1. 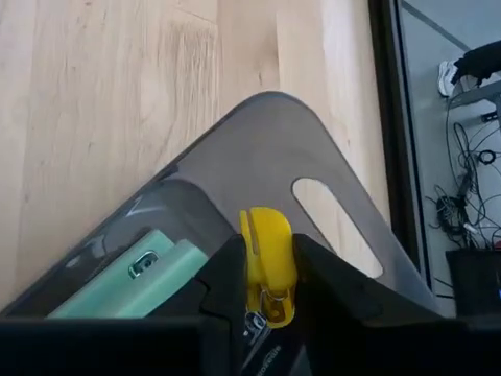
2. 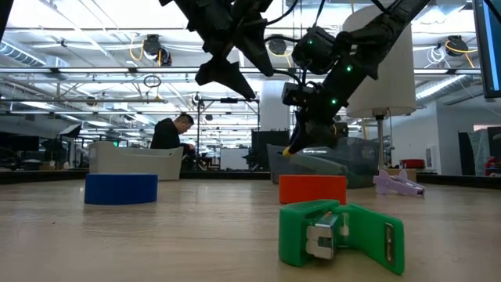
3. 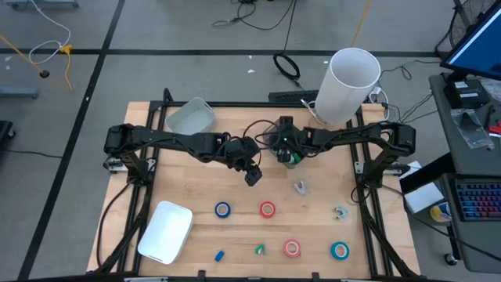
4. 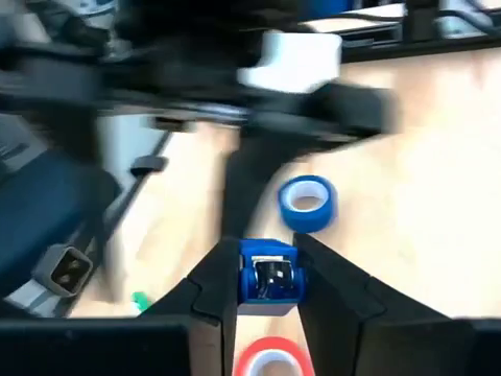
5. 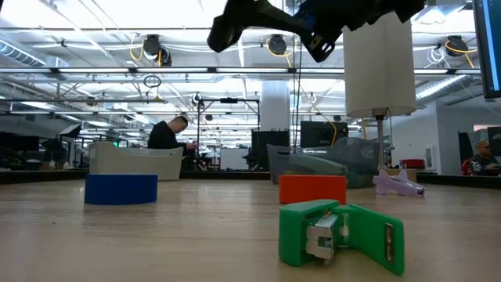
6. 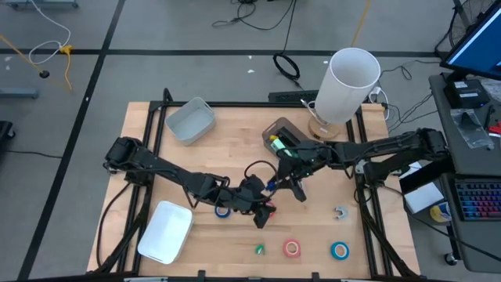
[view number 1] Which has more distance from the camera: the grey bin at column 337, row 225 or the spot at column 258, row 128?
The grey bin at column 337, row 225.

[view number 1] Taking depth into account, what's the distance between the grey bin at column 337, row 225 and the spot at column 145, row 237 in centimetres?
About 14.2 cm.

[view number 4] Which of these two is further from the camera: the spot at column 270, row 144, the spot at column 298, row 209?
The spot at column 298, row 209.

